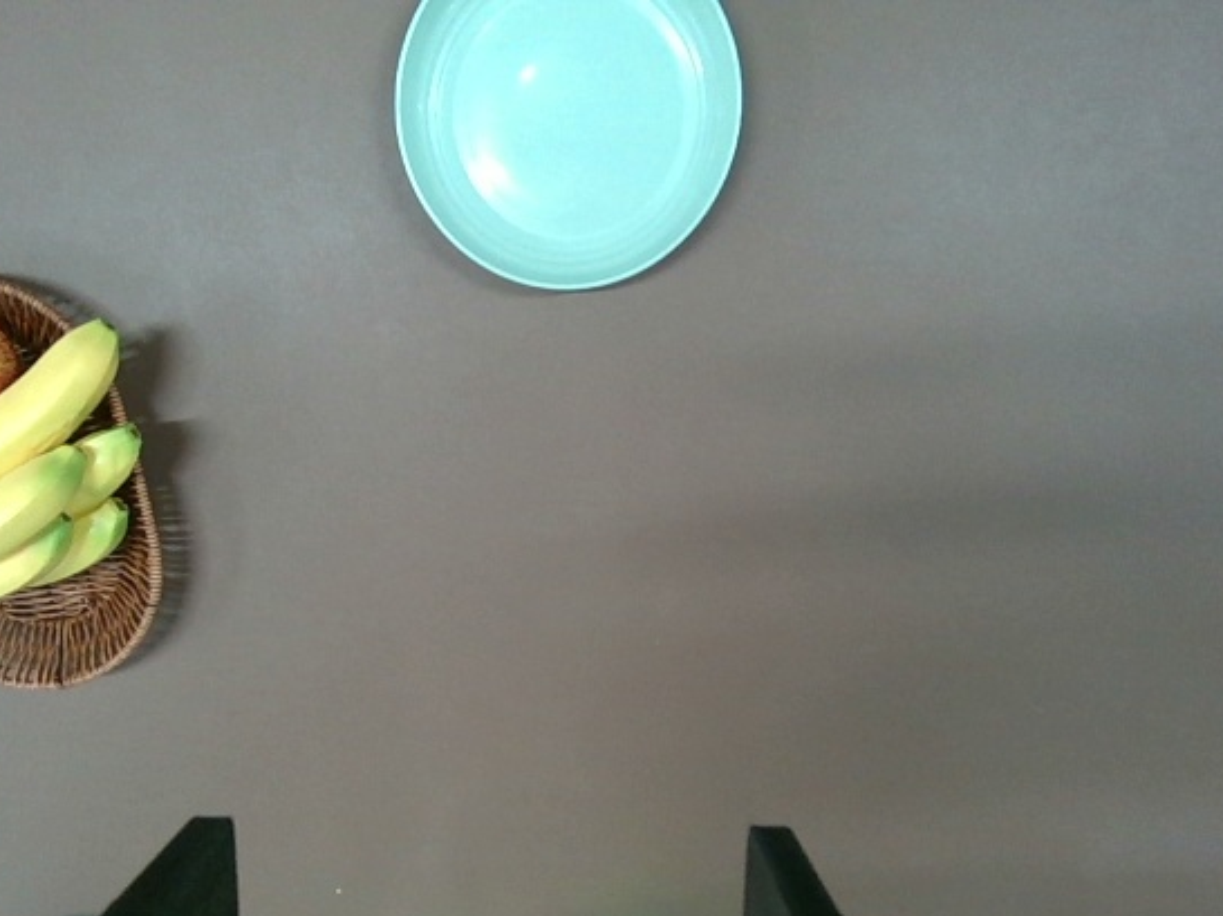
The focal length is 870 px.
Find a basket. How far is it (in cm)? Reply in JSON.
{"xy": [63, 632], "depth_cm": 60.6}
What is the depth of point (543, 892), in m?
0.683
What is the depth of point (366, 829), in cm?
66.8
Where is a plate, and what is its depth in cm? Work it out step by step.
Pixel: (567, 128)
Opposite edges: (399, 144), (735, 144)
Apparent size = 735 − 399 = 336 px
Physical size ≈ 19.4 cm
Distance = focal length × physical size / apparent size = 870 × 19.4 / 336 = 50.2 cm
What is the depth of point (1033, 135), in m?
0.515
